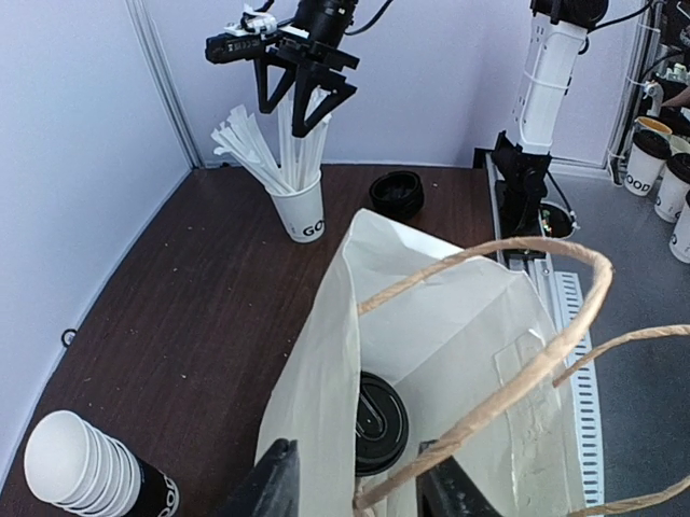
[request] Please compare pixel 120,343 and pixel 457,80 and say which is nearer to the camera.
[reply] Pixel 120,343.
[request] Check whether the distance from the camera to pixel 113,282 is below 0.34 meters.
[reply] No.
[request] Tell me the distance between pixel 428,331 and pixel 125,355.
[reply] 0.470 meters.
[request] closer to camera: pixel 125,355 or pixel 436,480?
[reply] Pixel 436,480.
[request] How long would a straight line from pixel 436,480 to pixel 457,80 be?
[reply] 0.710 meters.
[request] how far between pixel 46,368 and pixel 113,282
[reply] 0.218 meters.
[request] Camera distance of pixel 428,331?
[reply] 0.299 meters.
